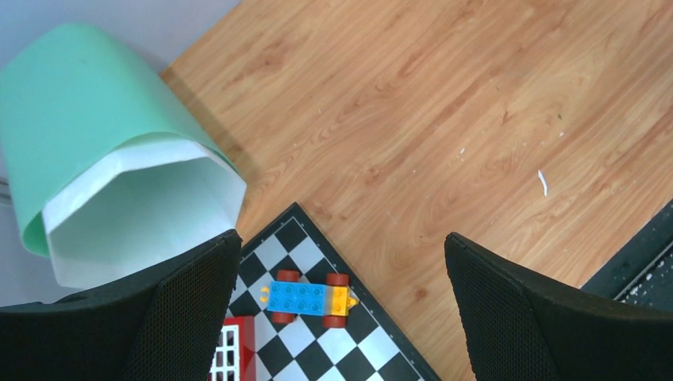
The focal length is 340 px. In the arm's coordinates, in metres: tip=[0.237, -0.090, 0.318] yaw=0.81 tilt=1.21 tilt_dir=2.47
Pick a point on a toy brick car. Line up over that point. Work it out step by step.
Toy brick car: at (295, 298)
Spot straight below the gripper: (398, 285)
Gap right in the image ~ -0.103 m
Gap up in the image ~ -0.021 m
Image right, in the arm's axes = (cos(yaw), sin(yaw)) = (cos(0.81), sin(0.81)) = (0.689, 0.724)
Image up, in the arm's axes = (-sin(yaw), cos(yaw)) = (-0.724, 0.689)
Move = gap right * image right + gap up * image up = -0.103 * (0.689, 0.724) + (-0.021) * (-0.724, 0.689) = (-0.056, -0.089) m
New position = tip + move = (0.237, -0.090) + (-0.056, -0.089) = (0.181, -0.179) m
Length of the move = sqrt((-0.056)**2 + (-0.089)**2) = 0.105 m
Lined up to begin with (within 0.02 m)? 0.105 >= 0.02, so no
